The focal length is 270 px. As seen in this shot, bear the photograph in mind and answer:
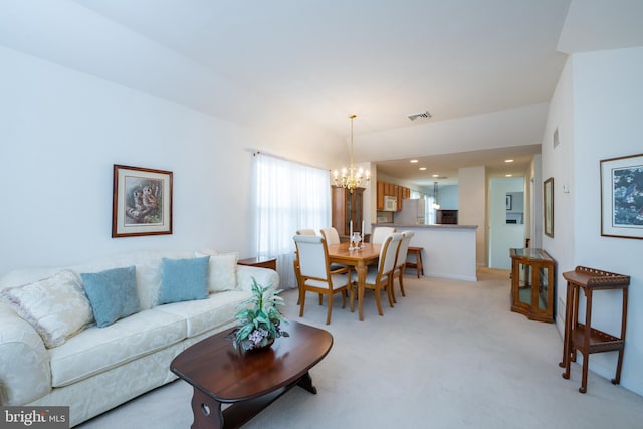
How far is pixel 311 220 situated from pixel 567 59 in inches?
152

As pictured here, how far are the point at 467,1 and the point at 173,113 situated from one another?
2.92 metres

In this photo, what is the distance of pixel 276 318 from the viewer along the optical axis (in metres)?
1.74

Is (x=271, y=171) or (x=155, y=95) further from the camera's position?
(x=271, y=171)

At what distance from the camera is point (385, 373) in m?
2.17

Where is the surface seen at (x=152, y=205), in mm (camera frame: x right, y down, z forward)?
(-1761, -94, 2832)

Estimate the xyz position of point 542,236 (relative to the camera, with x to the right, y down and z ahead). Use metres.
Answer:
(3.82, 0.38, 4.72)

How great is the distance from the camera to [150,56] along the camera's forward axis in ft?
8.20

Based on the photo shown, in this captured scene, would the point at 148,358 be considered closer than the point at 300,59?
Yes

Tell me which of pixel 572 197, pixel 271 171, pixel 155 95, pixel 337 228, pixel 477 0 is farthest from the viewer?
pixel 337 228

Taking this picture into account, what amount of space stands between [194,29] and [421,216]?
8012 millimetres

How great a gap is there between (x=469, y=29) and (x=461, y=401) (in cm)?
279

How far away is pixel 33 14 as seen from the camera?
1.93 meters

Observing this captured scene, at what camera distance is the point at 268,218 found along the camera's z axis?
4.16 meters

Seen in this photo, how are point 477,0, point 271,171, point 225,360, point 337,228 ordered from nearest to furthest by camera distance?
point 225,360, point 477,0, point 271,171, point 337,228

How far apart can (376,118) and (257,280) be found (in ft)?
9.92

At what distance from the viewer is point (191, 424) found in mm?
1648

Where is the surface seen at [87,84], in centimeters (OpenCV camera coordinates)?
(-208, -115, 242)

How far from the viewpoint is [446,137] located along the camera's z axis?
4.65m

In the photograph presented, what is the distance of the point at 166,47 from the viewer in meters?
2.49

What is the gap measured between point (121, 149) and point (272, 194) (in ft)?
6.63

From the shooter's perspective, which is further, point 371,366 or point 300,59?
point 300,59

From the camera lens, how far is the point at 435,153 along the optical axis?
5.13 meters
